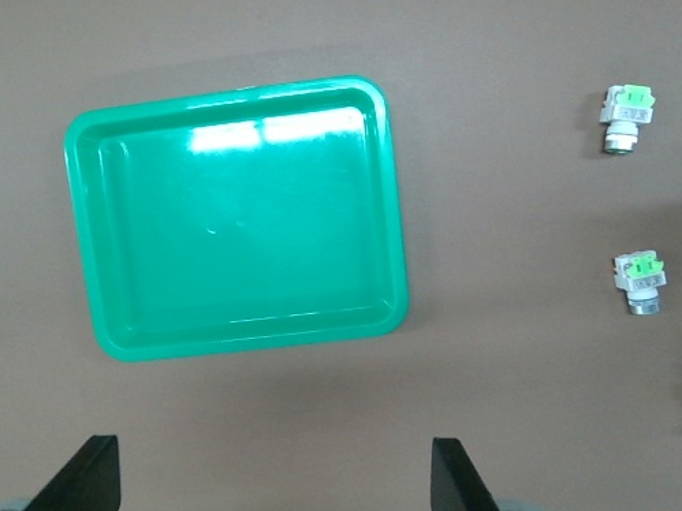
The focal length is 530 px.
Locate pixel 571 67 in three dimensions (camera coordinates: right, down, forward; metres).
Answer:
(0.236, -0.192, 0.550)

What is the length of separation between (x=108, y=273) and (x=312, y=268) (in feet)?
0.715

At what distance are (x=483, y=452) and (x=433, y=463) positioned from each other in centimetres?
49.6

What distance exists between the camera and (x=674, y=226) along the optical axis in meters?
0.571

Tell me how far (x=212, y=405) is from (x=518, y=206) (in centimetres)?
39.7

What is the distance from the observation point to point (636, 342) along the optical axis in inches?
23.05

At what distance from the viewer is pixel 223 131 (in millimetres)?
551

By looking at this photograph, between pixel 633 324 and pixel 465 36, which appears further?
pixel 633 324

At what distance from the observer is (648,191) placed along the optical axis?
1.859ft

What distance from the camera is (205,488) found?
0.600 m

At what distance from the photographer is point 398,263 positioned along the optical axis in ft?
1.792

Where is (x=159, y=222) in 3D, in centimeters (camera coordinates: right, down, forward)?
(-19.6, -3.6, 56.1)

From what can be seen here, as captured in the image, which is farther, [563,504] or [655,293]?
[563,504]

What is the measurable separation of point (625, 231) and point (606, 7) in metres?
0.229

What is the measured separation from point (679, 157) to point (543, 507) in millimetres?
406

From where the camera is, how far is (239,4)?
1.762ft

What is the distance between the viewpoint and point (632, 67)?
1.808ft

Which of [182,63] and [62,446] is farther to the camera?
[62,446]

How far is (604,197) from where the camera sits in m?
0.567

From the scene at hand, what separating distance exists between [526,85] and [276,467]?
0.494 metres

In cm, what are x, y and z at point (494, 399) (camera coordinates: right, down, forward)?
(16.7, 15.8, 59.1)
